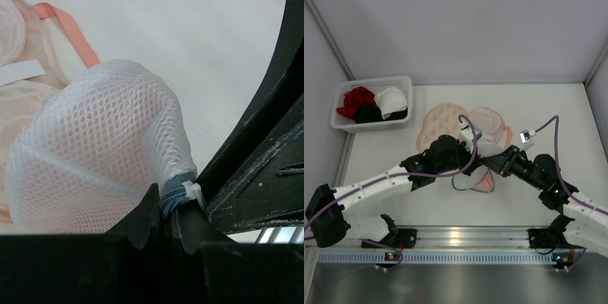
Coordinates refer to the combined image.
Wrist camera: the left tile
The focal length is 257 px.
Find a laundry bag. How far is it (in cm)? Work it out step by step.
Position in the image: (96, 144)
Edge pixels: (6, 177), (183, 122)
Apparent span = √((183 - 6)² + (177 - 122)²) = 185 px
Physical span ≈ 10.8 cm
Depth = focal length × physical span / apparent span = 257 × 10.8 / 185 = 15.0 cm
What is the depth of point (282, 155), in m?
0.098
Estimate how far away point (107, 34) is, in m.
0.368
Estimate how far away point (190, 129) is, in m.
0.369
